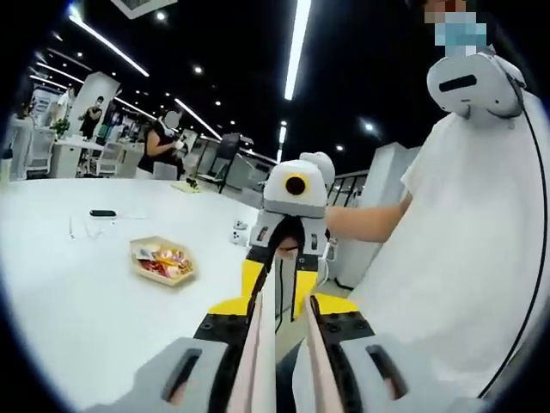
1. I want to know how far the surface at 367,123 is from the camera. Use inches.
114.1
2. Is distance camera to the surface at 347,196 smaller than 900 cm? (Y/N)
Y
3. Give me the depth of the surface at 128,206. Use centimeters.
61.7
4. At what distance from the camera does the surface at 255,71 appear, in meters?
2.611
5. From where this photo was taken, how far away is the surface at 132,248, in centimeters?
35.3
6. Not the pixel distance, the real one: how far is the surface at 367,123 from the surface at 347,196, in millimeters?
2723
